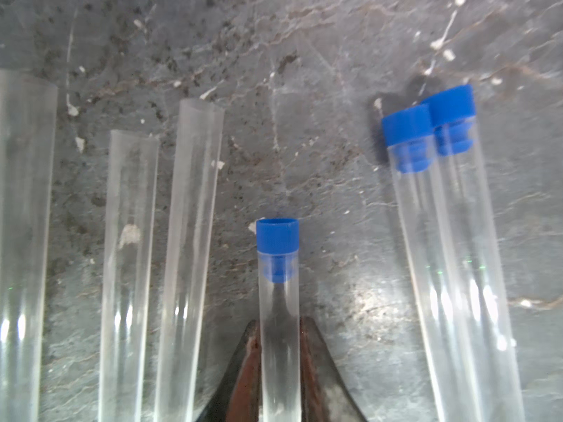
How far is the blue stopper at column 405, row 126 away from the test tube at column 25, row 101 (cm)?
14.4 cm.

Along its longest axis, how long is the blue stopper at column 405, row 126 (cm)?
2.1 cm.

